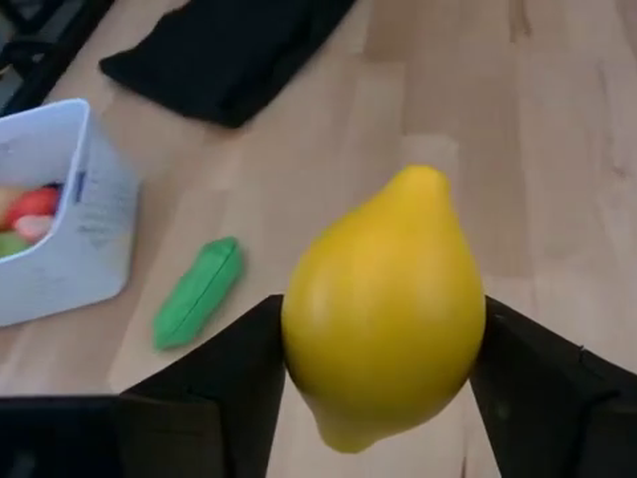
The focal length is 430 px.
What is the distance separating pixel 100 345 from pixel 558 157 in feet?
1.197

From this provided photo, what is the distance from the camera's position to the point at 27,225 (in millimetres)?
334

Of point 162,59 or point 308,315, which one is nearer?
point 308,315

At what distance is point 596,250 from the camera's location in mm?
269

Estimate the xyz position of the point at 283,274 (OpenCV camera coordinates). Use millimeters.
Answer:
(-25, 26, 314)

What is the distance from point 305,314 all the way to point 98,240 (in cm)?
27.7

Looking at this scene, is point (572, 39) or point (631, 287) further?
point (572, 39)

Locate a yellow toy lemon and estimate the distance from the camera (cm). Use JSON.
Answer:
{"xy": [386, 312], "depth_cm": 7.6}

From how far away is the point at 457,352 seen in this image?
78mm

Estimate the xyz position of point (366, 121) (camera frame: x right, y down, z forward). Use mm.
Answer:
(43, -104, 379)

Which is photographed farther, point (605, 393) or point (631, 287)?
point (631, 287)

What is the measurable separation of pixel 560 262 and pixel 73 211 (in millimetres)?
318

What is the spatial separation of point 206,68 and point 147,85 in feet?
0.229

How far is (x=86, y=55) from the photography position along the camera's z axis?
1.820 feet

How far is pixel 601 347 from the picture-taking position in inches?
9.36

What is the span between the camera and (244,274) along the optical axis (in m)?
0.321

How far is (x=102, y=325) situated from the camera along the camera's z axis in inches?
12.77

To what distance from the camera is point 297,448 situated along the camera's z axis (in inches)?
9.72
